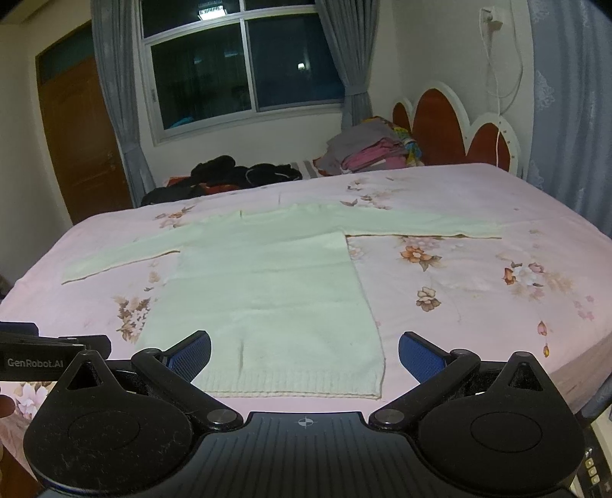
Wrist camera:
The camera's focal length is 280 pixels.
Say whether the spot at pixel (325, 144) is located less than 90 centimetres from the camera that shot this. no
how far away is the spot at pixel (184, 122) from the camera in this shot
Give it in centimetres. about 202.1 centimetres
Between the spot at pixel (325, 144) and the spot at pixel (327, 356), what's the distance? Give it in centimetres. about 217.2 centimetres
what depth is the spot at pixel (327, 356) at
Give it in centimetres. about 36.2 centimetres
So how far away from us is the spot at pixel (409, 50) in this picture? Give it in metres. about 1.599 metres
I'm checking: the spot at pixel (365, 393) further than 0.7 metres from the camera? no
